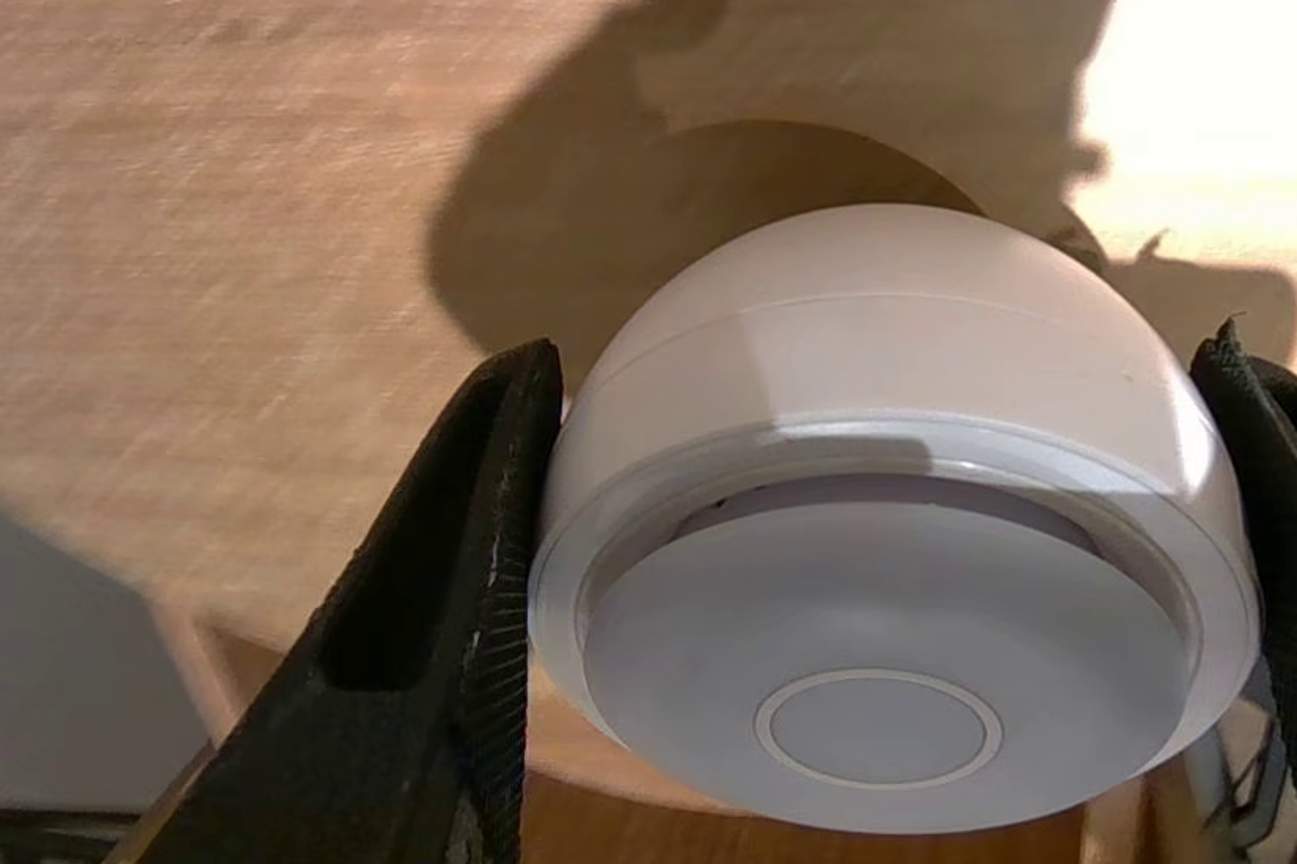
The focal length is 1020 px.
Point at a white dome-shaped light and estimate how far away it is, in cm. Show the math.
Location: (898, 591)
Endpoints: (545, 519), (1241, 519)
Span in the image = 1241 - 545 = 696 px
Actual span ≈ 6.0 cm
Distance from the camera = focal length * actual span / span in the image = 1020 * 6.0 / 696 = 8.8 cm
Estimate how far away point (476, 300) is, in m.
0.161
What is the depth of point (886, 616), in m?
0.086
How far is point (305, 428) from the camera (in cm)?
18.3
